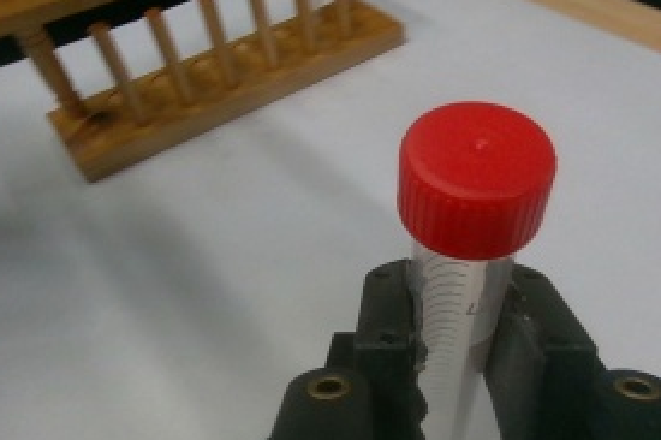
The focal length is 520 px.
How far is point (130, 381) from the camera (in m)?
0.224
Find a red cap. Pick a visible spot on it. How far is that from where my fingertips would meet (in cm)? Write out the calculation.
Where the fingertips would meet: pixel (441, 308), depth ~ 11.2 cm
Red cap: pixel (477, 150), depth ~ 5.6 cm
Ahead = object depth - fingertip depth = 5.6 - 11.2 = -5.6 cm
Right of the fingertips ~ -0.1 cm
Down from the fingertips ~ -2.0 cm
Distance = sqrt(ahead**2 + right**2 + down**2) = sqrt((-5.6)**2 + (-0.1)**2 + (-2.0)**2) = 5.9 cm
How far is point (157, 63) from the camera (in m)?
0.387
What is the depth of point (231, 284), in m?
0.255
